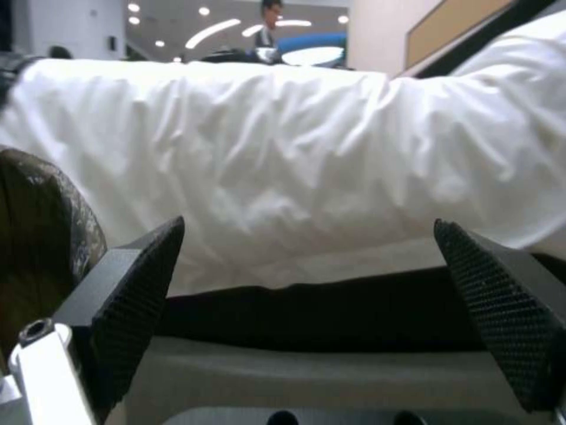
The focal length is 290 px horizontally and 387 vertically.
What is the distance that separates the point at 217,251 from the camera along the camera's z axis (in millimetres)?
448

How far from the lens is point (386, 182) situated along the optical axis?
412 mm

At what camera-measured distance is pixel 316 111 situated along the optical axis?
0.426 meters

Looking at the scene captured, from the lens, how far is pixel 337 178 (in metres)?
0.415

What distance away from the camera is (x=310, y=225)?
426 mm

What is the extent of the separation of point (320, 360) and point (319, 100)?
328mm

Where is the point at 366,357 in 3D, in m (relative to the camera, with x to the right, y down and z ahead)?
(0.146, 0.190, 0.505)

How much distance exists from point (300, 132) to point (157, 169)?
0.217 m

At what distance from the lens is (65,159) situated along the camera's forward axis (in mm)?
421

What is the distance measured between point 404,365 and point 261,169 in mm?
350

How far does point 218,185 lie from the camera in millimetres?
431

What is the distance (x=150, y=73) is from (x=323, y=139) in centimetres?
27.7

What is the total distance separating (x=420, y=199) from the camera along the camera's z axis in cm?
41.2

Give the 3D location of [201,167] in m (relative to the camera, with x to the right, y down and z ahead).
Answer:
(-0.123, -0.051, 0.429)

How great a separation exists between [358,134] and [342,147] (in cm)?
2.6

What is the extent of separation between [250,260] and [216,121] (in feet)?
0.550

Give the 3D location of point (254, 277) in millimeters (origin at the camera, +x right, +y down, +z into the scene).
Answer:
(-46, 79, 469)

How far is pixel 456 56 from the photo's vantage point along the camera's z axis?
19.99 inches
